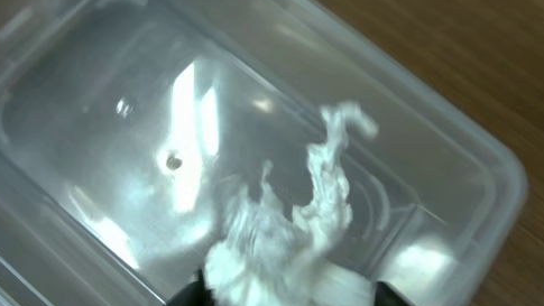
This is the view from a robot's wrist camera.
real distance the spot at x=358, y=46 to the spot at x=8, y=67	268 mm
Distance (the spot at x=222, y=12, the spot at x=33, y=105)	158 mm
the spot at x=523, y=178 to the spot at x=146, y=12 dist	318 mm
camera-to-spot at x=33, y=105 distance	281 mm
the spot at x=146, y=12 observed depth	298 mm
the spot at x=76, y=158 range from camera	270 mm
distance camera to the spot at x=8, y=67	288 mm
